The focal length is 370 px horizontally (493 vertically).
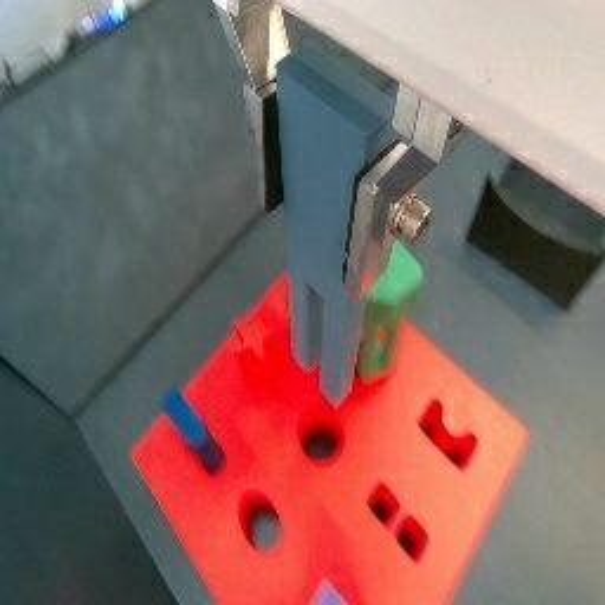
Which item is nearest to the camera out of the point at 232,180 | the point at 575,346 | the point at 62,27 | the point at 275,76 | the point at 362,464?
the point at 275,76

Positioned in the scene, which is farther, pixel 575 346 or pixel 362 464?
pixel 575 346

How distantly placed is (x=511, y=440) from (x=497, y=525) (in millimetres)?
64

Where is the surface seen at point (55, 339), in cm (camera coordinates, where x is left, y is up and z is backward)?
(24.0, -2.6, -36.7)

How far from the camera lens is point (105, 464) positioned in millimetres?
358

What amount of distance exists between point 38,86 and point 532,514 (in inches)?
21.17

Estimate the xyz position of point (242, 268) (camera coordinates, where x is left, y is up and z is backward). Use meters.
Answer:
(0.064, 0.033, -0.444)

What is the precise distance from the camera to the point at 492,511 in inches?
12.41

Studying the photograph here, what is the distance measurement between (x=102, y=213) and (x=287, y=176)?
0.31m

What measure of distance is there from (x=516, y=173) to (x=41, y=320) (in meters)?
0.54

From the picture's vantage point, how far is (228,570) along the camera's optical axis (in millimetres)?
267

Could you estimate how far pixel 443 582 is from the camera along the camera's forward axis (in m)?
0.25

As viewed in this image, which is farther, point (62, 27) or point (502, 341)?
point (62, 27)

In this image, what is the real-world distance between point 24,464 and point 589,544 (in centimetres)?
45.1

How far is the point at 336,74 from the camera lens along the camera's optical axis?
124 millimetres

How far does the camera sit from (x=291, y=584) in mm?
260

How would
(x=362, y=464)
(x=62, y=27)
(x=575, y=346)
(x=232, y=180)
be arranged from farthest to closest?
(x=62, y=27), (x=232, y=180), (x=575, y=346), (x=362, y=464)

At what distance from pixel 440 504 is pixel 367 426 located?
0.07 meters

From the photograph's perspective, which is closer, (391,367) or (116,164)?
(391,367)

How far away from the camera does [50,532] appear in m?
0.26

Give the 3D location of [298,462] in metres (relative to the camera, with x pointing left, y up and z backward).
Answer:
(-0.003, -0.094, -0.295)

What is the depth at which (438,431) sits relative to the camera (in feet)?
1.02

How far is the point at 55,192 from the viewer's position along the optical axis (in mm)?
363
